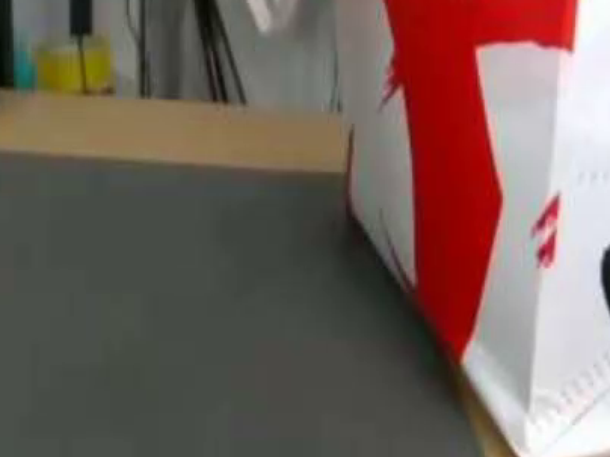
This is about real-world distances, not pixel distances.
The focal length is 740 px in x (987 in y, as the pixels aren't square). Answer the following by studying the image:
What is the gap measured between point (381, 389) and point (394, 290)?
101 millimetres

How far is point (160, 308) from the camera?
15.94 inches

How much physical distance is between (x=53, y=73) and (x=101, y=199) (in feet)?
2.105

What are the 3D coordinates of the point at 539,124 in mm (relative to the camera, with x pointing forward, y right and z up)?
(279, 85, 28)

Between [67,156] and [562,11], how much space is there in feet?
1.573

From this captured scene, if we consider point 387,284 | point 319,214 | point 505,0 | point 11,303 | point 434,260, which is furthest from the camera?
point 319,214

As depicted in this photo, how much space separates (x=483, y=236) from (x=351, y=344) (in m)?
0.103

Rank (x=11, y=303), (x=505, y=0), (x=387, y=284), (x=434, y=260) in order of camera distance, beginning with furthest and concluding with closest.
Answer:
1. (x=387, y=284)
2. (x=11, y=303)
3. (x=434, y=260)
4. (x=505, y=0)

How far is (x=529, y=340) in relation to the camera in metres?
0.292

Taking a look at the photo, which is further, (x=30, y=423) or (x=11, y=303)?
(x=11, y=303)

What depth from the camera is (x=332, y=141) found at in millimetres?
766

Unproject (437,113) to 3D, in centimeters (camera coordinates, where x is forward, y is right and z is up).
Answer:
(31.7, 5.5, 3.6)

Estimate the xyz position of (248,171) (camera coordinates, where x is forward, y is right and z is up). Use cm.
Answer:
(64.0, -5.0, 3.7)

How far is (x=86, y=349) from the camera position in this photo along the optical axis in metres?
0.360

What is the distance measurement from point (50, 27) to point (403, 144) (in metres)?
1.120

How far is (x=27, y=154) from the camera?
631 millimetres

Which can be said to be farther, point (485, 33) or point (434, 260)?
point (434, 260)

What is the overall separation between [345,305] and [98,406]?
0.158 metres

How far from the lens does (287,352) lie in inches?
14.79

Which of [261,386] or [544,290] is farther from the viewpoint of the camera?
[261,386]

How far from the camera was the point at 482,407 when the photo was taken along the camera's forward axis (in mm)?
343

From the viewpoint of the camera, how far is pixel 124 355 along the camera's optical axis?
36.0 centimetres

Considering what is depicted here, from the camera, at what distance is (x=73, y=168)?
1.996ft
